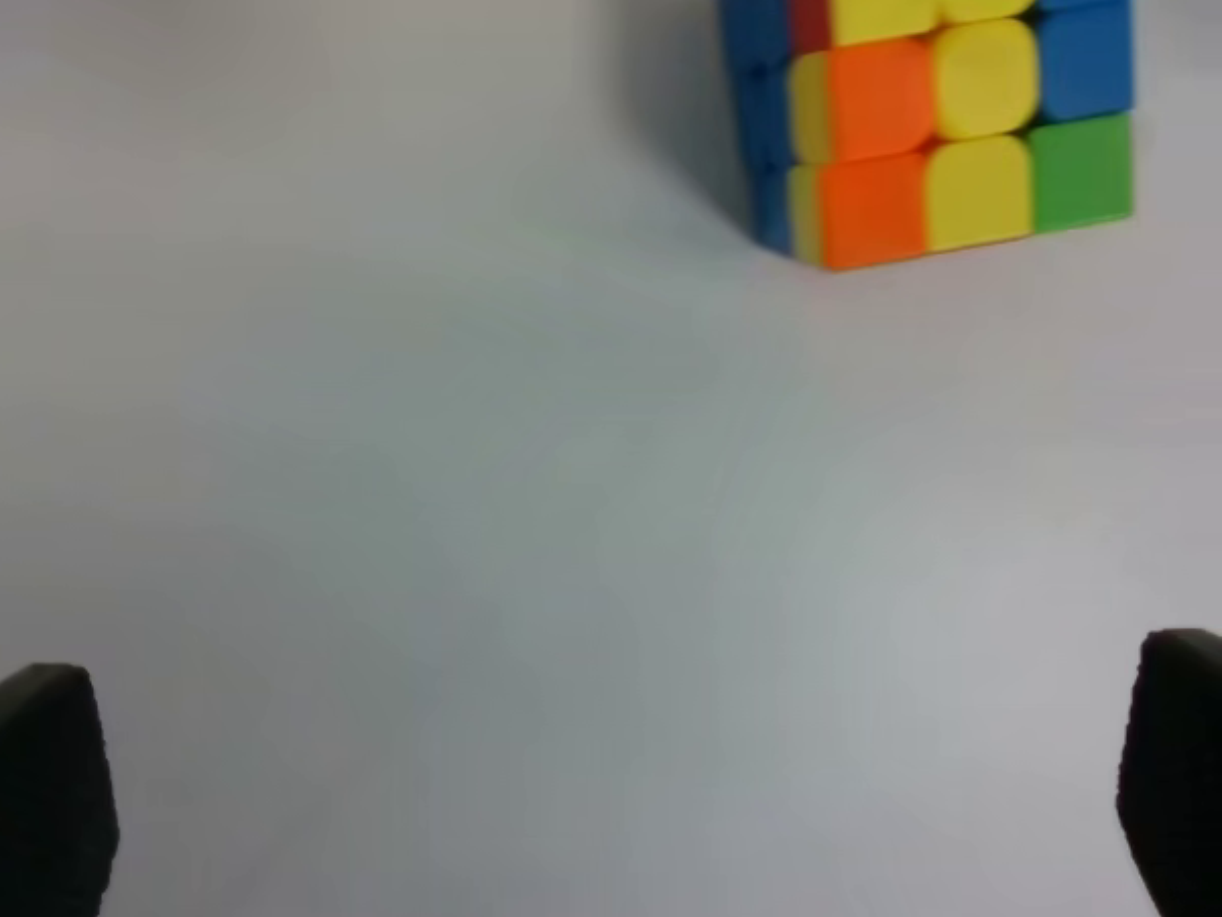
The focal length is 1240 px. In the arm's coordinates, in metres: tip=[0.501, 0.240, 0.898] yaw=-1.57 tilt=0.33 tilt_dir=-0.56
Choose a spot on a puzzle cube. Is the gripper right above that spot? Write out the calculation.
Puzzle cube: at (952, 98)
Spot straight below the gripper: (464, 488)
Error right in the image: about 0.082 m
Error up in the image: about 0.073 m
Image right, in the arm's axes = (cos(yaw), sin(yaw)) = (cos(-1.57), sin(-1.57)) = (0.001, -1.000)
Image up, in the arm's axes = (-sin(yaw), cos(yaw)) = (1.000, 0.001)
Move = error right * image right + error up * image up = 0.082 * (0.001, -1.000) + 0.073 * (1.000, 0.001) = (0.073, -0.082) m
Goal = tip + move = (0.501, 0.240) + (0.073, -0.082) = (0.574, 0.158) m
Distance to move = sqrt(0.073^2 + (-0.082)^2) = 0.110 m
Lined up (within 0.02 m)? 0.110 >= 0.02, so no
